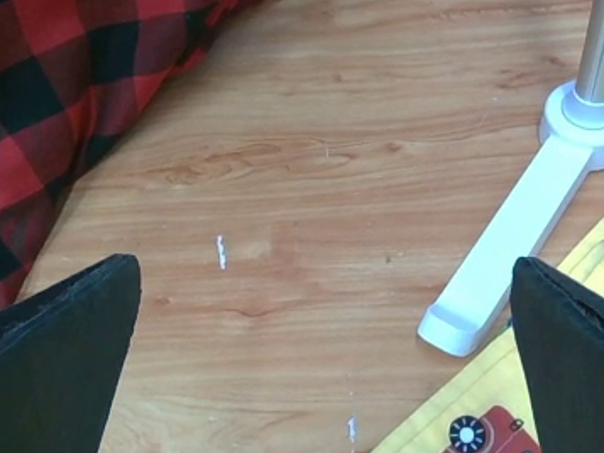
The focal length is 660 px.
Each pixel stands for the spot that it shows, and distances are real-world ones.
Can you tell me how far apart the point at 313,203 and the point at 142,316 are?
12.9cm

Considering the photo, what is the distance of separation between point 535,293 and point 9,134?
15.52 inches

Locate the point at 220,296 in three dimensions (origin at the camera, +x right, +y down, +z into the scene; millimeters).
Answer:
(-49, 43, 413)

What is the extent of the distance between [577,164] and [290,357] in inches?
8.21

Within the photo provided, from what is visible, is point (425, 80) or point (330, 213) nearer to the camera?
point (330, 213)

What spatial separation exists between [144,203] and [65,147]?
0.215 ft

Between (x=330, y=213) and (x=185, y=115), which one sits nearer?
(x=330, y=213)

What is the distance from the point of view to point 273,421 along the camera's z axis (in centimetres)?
36.4

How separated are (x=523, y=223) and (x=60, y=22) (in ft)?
1.07

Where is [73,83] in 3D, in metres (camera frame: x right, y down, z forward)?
(-0.156, -0.098, 0.456)

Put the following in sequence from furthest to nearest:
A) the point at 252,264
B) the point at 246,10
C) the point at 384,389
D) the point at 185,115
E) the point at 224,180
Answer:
the point at 246,10, the point at 185,115, the point at 224,180, the point at 252,264, the point at 384,389

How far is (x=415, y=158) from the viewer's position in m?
0.44

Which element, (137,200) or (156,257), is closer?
(156,257)

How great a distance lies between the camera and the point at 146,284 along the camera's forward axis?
42.7 cm

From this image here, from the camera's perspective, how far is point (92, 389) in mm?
131

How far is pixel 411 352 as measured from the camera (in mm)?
369

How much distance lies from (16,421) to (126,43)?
1.324ft

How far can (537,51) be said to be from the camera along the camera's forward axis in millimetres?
477

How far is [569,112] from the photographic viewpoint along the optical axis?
39.9cm

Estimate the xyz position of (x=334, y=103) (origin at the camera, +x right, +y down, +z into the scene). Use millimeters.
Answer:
(24, -91, 484)

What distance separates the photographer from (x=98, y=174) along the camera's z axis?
1.598ft

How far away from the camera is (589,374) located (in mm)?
101

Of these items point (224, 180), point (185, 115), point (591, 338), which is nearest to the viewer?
point (591, 338)
